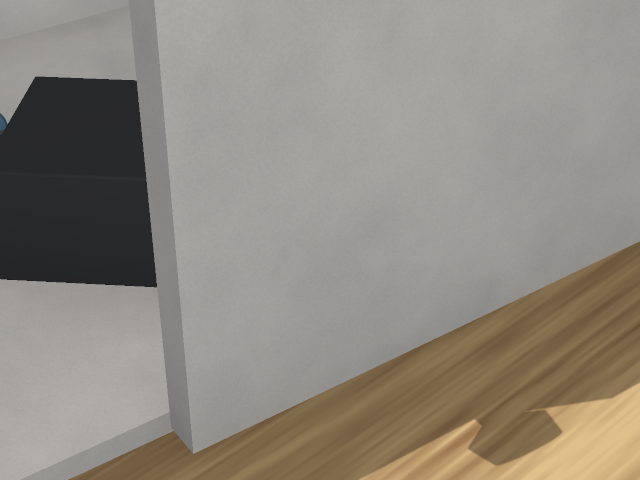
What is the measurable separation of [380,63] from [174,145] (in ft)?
0.217

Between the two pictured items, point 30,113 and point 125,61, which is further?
point 125,61

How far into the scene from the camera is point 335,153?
346 millimetres

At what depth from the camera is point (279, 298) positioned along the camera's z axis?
362 mm

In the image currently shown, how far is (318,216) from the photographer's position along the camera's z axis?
1.162 feet

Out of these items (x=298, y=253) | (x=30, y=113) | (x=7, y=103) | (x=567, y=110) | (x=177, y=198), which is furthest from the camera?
(x=7, y=103)

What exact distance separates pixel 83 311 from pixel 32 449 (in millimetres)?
67

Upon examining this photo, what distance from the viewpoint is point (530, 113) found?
15.29 inches

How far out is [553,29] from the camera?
1.230ft

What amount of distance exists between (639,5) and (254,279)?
157 millimetres

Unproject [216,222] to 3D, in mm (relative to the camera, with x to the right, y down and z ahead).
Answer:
(-28, -5, 332)

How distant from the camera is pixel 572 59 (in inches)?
15.25

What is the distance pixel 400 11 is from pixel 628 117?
0.405ft

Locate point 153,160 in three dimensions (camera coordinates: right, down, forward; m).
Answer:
(-0.044, -0.021, 0.320)

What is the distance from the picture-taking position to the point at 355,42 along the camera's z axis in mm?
329

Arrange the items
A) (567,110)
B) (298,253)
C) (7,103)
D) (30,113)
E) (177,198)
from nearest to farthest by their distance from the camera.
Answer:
(177,198)
(298,253)
(567,110)
(30,113)
(7,103)

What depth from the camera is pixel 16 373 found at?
0.395 meters

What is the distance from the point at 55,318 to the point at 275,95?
0.461 feet

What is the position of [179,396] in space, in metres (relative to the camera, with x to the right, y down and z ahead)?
(-0.042, 0.047, 0.366)

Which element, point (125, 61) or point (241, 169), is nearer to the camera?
point (241, 169)

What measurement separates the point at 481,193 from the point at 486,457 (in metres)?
0.084

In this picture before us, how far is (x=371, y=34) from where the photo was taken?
33.1 cm
